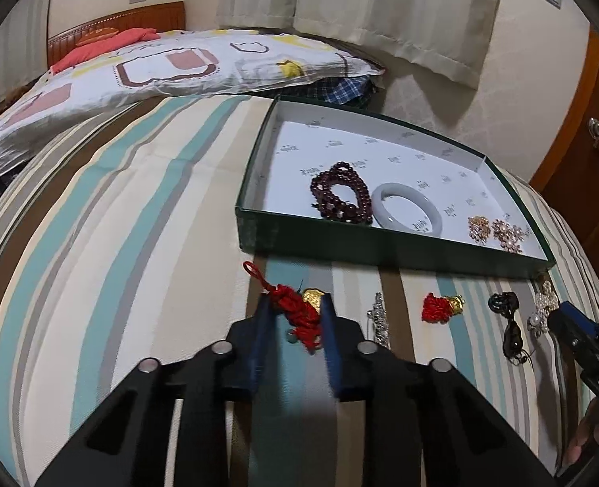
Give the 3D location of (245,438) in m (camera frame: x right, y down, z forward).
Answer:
(-0.024, 0.089, 0.084)

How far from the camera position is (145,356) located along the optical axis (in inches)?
3.84

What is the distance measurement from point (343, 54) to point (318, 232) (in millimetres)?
938

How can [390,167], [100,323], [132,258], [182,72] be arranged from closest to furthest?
[100,323] → [132,258] → [390,167] → [182,72]

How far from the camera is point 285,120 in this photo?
0.280m

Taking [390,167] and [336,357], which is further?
[390,167]

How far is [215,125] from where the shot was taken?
25.2 cm

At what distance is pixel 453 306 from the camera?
0.463 ft

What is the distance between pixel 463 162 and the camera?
30.2 cm

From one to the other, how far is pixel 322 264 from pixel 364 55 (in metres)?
1.034

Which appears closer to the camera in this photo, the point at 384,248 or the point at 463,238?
the point at 384,248

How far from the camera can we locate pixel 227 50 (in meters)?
0.520

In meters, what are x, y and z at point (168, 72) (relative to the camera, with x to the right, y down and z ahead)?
(-0.294, -0.386, 0.392)

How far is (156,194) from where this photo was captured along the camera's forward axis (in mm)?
168

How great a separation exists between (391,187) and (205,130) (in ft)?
0.686

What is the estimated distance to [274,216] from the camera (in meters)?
0.125

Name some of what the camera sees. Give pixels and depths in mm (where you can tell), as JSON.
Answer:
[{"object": "green box", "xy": [316, 239], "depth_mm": 139}, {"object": "dark red bead bracelet", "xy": [341, 194]}, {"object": "striped cover", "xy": [117, 243], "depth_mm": 135}, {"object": "black pendant", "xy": [510, 329]}, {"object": "pale jade bangle", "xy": [409, 209]}, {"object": "rhinestone pin", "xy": [379, 319], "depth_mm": 135}]

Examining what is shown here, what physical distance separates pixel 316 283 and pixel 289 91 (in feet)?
2.171
